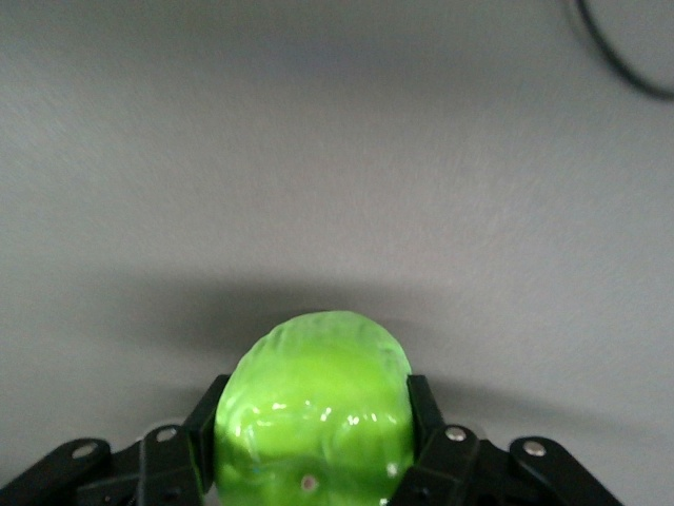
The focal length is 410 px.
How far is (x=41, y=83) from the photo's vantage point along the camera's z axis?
0.182 metres

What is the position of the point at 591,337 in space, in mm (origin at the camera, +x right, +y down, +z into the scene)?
(109, 36, 175)

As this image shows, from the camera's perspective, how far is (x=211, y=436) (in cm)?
12.5

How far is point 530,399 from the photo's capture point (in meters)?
0.177

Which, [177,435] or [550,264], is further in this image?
[550,264]

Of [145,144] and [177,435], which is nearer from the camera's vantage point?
[177,435]

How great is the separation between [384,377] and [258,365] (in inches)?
1.45

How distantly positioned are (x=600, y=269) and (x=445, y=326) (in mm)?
71

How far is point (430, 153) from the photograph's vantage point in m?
0.175

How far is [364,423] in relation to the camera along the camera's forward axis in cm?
10.7

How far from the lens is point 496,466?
104 millimetres

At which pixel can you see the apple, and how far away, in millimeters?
(313,411), 105 millimeters

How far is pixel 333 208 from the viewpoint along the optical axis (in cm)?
17.8

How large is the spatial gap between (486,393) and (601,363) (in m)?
0.052

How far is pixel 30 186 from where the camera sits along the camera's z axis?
18.4cm

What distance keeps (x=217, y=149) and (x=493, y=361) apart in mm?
152

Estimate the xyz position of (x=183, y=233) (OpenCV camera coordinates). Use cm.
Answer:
(-6.9, -0.9, 18.1)

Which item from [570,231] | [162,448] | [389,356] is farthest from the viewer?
[570,231]
